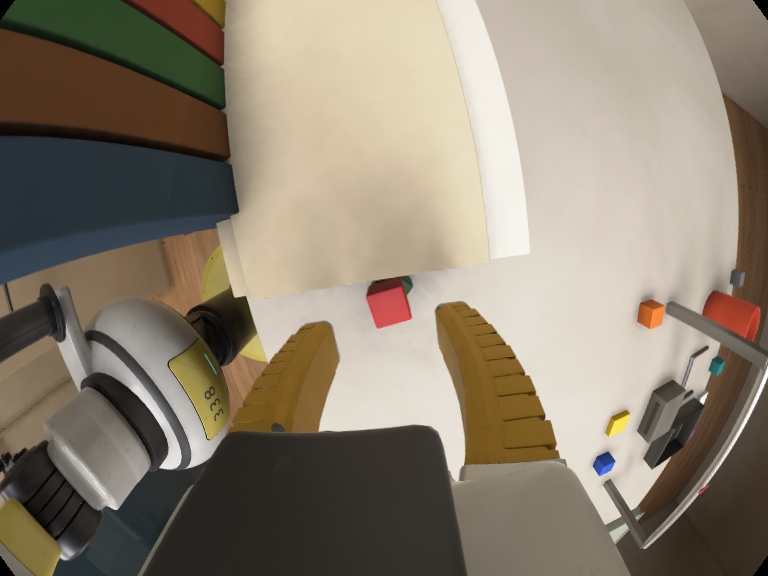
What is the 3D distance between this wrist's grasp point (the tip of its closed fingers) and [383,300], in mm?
83

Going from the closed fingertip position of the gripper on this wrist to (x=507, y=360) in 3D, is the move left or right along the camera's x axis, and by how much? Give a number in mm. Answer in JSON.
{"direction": "right", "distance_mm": 43}

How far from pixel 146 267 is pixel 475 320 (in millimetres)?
1376

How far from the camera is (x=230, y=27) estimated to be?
0.143 metres

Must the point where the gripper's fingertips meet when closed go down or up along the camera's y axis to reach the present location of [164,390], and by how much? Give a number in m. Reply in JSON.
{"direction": "down", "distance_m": 0.110}

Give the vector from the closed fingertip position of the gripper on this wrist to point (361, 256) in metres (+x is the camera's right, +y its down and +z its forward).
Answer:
(-0.017, -0.051, 0.031)

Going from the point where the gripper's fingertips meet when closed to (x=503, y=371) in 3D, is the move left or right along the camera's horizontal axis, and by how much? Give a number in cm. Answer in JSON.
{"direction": "right", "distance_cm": 3.9}

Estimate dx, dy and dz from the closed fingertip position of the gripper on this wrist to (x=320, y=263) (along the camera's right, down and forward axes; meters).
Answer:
(-0.047, -0.047, 0.033)

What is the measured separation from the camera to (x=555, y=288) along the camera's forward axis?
31.1 cm

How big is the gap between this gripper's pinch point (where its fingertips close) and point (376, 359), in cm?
18.4

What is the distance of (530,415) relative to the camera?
0.211 ft

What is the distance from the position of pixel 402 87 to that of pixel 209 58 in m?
0.157

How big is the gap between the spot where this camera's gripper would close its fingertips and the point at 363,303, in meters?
0.157

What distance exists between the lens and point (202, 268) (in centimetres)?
108.7

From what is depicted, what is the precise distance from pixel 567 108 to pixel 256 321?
47.8cm

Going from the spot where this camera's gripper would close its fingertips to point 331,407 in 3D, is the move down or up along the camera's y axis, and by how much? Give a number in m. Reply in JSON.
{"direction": "down", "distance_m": 0.137}

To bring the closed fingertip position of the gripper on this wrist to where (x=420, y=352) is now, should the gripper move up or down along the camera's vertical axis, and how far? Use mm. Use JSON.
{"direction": "down", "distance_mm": 50}

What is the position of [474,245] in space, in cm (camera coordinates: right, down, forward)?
(6.5, -3.1, 19.4)

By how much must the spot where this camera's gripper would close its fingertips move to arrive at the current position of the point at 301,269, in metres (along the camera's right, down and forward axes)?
(-0.062, -0.043, 0.035)

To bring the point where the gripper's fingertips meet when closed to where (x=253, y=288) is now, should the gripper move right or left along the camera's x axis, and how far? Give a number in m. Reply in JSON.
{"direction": "left", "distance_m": 0.104}
